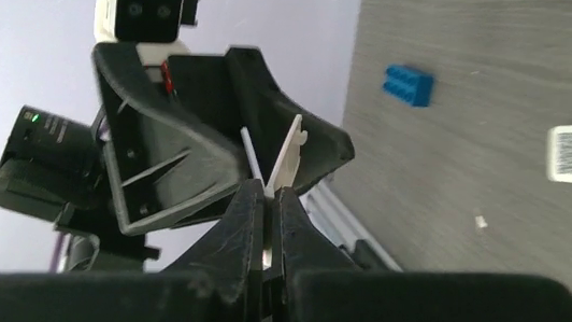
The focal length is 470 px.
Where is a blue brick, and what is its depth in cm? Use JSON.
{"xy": [409, 82], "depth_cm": 46.4}
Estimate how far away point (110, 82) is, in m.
0.23
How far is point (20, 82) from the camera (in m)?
0.63
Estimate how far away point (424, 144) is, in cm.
46.5
